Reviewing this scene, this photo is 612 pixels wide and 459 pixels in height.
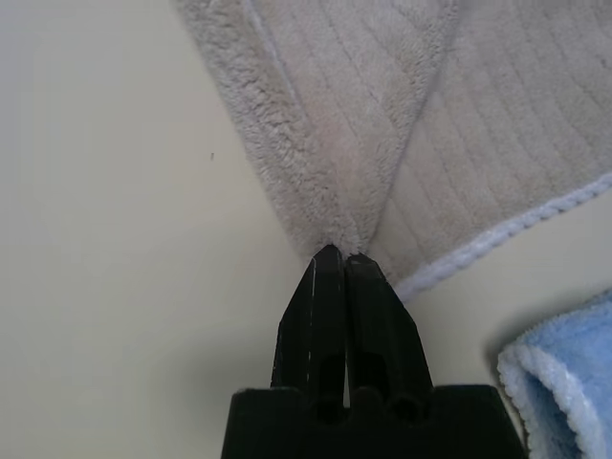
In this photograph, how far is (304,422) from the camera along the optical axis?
61 millimetres

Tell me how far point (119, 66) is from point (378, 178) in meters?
0.104

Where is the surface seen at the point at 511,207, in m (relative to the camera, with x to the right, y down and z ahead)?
(0.087, -0.009, 0.153)

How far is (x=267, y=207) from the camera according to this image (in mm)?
146

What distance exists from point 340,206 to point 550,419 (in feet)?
0.441

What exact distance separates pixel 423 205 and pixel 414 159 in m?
0.019

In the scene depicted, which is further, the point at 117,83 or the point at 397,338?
the point at 117,83

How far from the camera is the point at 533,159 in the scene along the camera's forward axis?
0.156m

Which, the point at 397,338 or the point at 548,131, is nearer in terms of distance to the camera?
the point at 397,338

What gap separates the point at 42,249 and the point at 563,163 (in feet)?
0.674

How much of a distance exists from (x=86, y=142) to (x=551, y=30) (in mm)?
191

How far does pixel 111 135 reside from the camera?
0.444 feet

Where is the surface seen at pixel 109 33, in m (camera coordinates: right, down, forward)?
(-0.069, -0.072, 0.136)

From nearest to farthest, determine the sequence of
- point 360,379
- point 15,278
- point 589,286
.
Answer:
point 360,379 → point 15,278 → point 589,286

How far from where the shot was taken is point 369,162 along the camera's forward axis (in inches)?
5.61

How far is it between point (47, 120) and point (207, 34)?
0.064 meters

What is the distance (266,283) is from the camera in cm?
14.6

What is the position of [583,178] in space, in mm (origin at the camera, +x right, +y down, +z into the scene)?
(120, -22, 157)

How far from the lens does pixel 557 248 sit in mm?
174

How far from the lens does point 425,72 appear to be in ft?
0.484

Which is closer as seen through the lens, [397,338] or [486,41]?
[397,338]

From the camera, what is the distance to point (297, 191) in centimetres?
13.7

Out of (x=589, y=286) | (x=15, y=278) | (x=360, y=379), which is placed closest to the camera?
(x=360, y=379)
